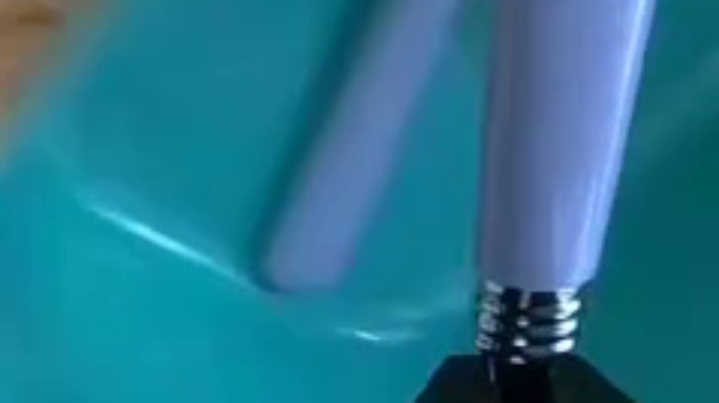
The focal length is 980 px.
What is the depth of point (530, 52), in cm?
8.0
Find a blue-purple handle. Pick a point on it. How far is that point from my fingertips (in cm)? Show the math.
Where the fingertips would meet: pixel (516, 399), depth ≈ 10.9 cm
Blue-purple handle: pixel (353, 151), depth ≈ 20.5 cm
Ahead = object depth - fingertip depth = 20.5 - 10.9 = 9.6 cm
Right of the fingertips ≈ -2.5 cm
Down from the fingertips ≈ -3.6 cm
Total distance = sqrt(ahead^2 + right^2 + down^2) = sqrt(9.6^2 + (-2.5)^2 + (-3.6)^2) = 10.6 cm
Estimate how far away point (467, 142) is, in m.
0.21
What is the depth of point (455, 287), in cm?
24.1
